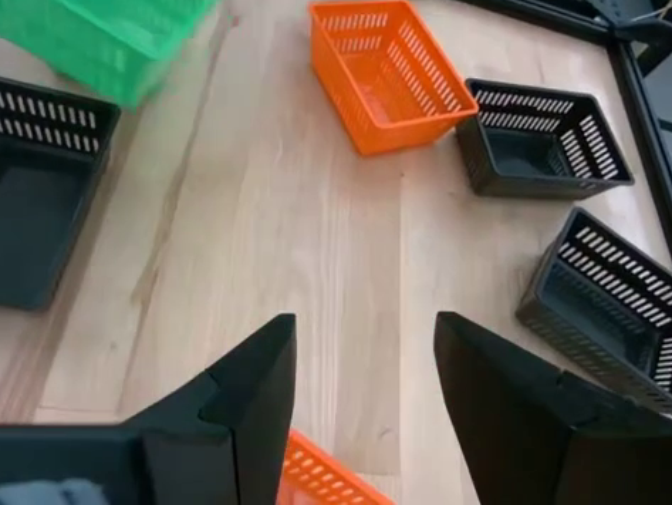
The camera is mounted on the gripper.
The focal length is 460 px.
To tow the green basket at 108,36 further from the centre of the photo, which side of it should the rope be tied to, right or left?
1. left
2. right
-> 1
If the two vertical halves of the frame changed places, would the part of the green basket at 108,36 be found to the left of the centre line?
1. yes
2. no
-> 2
